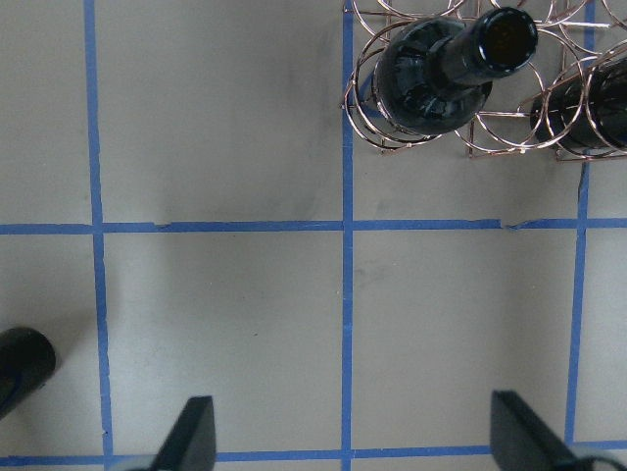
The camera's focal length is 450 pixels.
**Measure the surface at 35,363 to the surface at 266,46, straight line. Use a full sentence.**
The distance from the surface at 35,363 to the surface at 266,46 is 36.6 centimeters.

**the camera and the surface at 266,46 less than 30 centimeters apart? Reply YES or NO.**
NO.

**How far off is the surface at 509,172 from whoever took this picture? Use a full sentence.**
The depth of the surface at 509,172 is 44.9 centimeters.

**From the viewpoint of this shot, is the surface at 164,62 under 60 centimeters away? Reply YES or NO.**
YES.

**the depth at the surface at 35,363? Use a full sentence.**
The surface at 35,363 has a depth from the camera of 41.8 centimeters.

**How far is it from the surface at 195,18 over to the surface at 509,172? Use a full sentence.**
A straight line from the surface at 195,18 to the surface at 509,172 would be 33.7 centimeters long.

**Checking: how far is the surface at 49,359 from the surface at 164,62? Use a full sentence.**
Measured in 3D, the distance from the surface at 49,359 to the surface at 164,62 is 30.8 centimeters.

